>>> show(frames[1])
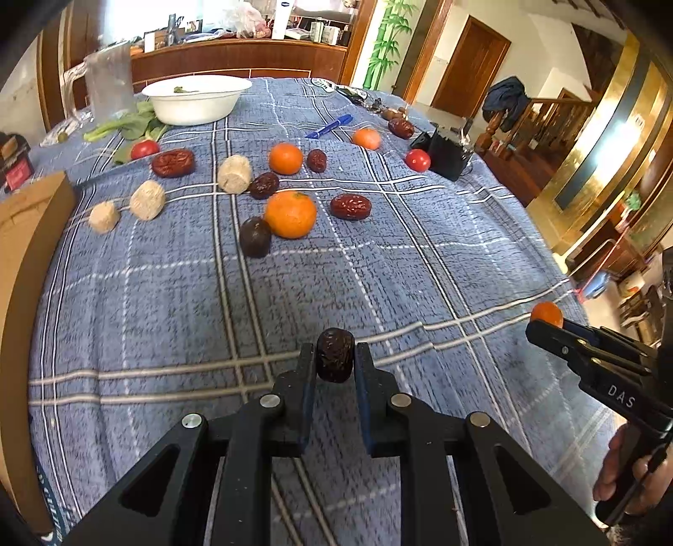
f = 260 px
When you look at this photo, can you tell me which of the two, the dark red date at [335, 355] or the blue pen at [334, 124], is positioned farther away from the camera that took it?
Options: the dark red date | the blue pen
the blue pen
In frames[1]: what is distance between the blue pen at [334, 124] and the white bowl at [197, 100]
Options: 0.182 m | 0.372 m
0.182 m
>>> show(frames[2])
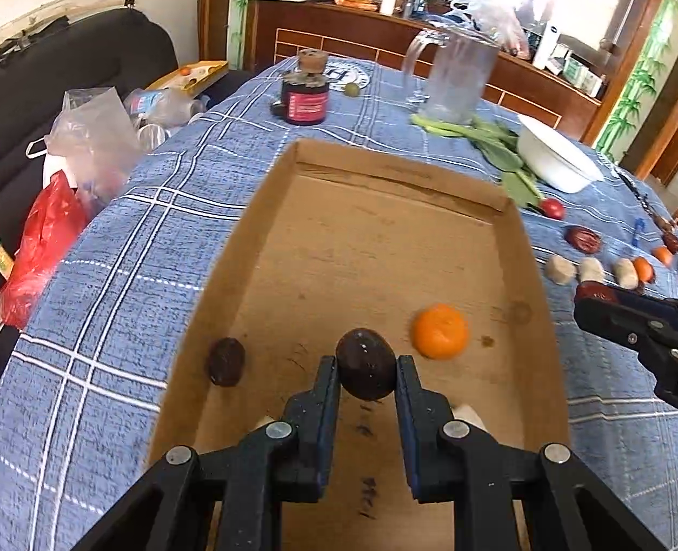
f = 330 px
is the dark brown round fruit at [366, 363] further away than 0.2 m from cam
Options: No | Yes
No
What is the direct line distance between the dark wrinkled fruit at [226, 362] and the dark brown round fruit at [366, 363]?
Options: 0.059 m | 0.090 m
0.090 m
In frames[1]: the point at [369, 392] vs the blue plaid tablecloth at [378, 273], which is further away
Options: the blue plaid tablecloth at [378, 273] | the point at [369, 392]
the blue plaid tablecloth at [378, 273]
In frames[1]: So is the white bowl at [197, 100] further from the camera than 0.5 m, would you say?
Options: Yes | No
No
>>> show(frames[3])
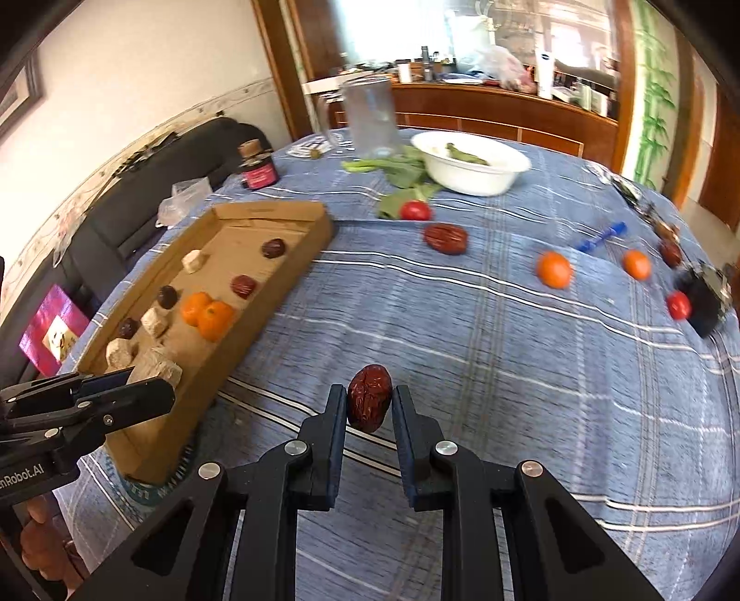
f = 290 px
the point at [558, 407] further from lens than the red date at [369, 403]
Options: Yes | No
Yes
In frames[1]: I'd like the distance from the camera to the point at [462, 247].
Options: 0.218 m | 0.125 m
0.218 m
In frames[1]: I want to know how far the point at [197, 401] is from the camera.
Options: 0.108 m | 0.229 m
0.108 m
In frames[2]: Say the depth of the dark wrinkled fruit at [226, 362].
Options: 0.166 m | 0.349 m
0.166 m
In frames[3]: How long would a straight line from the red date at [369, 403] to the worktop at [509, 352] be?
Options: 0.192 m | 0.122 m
0.122 m
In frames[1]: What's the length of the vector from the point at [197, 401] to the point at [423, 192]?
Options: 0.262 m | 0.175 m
0.262 m
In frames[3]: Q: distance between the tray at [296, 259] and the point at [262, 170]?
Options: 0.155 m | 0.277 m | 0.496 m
0.277 m
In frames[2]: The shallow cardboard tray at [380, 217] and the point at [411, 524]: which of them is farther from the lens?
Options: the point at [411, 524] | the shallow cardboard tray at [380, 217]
the shallow cardboard tray at [380, 217]
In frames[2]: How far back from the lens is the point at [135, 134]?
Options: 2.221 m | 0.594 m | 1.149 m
0.594 m
